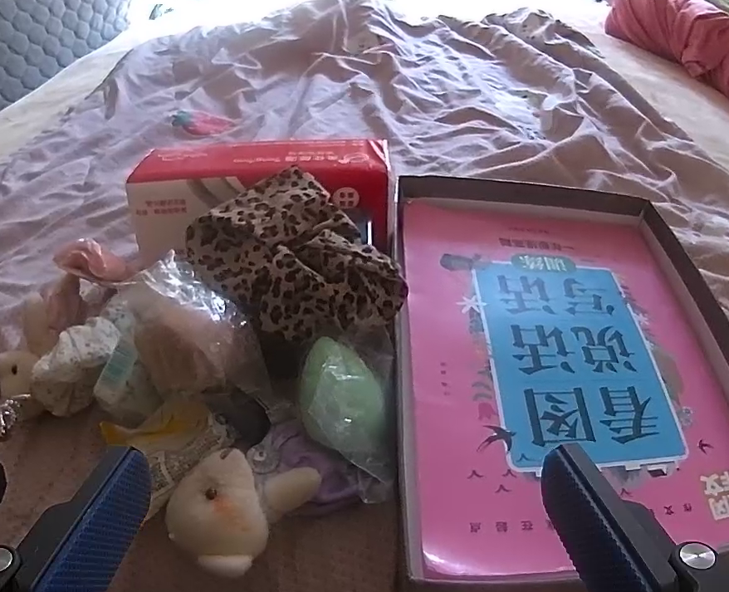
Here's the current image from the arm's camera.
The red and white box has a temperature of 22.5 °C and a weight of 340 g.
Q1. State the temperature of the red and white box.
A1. The red and white box is at 22.5 °C.

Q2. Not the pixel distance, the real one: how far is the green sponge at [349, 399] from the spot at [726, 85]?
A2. Roughly 1042 millimeters.

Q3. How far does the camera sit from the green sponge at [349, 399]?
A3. Roughly 225 millimeters.

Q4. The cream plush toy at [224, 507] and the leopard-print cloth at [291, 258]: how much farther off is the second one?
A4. Roughly 51 millimeters.

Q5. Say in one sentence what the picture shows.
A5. The picture shows a gripper's view of assorted small soft items, a red and white box and a pink book in a shallow box, all on a bed.

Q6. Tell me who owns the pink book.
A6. I can't tell who owns the book from the photo.

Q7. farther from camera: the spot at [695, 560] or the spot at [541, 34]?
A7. The spot at [541, 34].

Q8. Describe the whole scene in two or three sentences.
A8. A pile of small items, including a leopard-print cloth, cream plush toys and a green object in clear plastic, lies on a bed in front of a red and white box. To the right, a pink book with a blue panel and large Chinese characters sits upside down in a shallow open box. Two dark gripper fingers with blue pads reach in from the bottom of the view.

